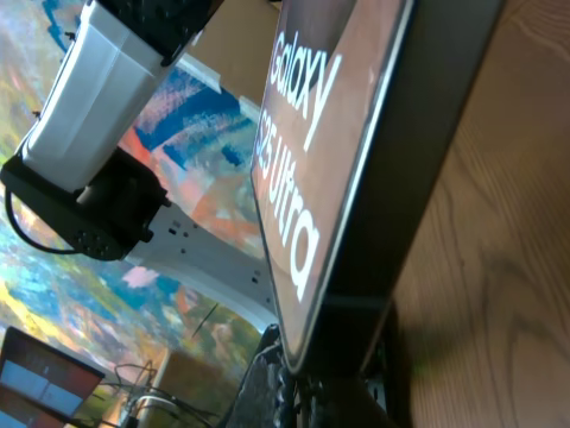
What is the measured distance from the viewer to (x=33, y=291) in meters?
1.492

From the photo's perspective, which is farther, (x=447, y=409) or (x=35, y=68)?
(x=35, y=68)

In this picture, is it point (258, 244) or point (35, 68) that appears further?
point (258, 244)

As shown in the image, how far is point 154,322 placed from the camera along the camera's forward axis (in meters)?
1.514

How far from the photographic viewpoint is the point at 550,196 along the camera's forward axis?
441mm

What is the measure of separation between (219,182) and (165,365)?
2.806 ft

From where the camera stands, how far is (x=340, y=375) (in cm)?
6.6

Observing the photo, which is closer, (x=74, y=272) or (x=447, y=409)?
(x=447, y=409)

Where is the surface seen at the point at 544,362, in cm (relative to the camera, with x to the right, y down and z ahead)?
(24.0, 13.7, 35.1)

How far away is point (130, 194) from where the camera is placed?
1.223ft

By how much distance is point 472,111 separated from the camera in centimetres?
67.6

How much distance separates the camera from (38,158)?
0.313 metres

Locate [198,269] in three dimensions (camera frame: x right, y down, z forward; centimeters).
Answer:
(-9.1, 5.8, 40.7)

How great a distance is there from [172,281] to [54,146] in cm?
111.4

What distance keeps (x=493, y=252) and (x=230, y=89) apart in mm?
662

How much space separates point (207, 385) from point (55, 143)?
157.7 centimetres

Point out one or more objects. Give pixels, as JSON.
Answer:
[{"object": "phone", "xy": [316, 178]}]

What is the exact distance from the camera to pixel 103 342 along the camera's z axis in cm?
163.9
